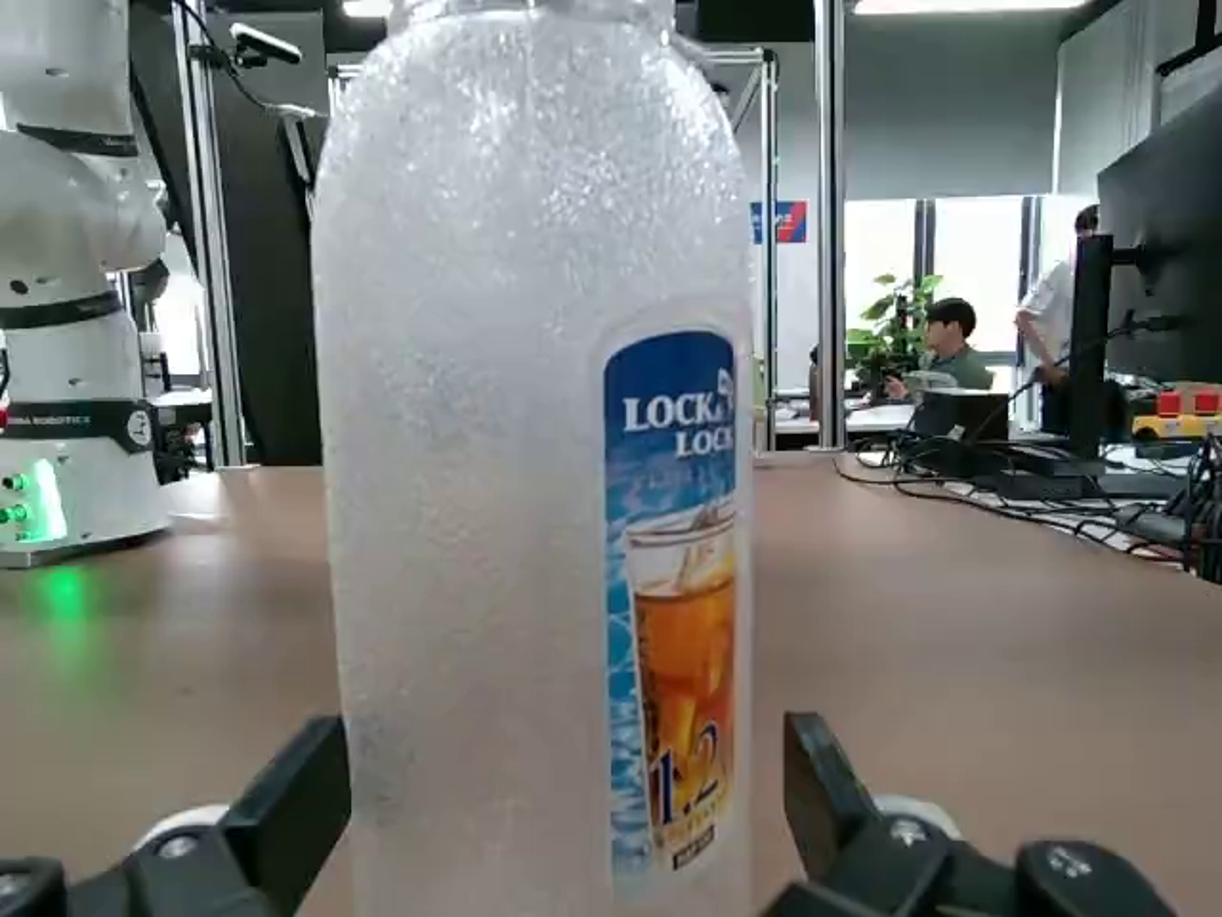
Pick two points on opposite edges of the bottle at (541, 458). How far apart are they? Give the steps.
True size ~ 7.9 cm
Endpoints: (325, 458), (747, 458)
Size in pixels = 747 - 325 = 422 px
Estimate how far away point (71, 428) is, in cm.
68.8
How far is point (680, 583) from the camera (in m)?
0.131
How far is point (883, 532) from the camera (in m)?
0.742
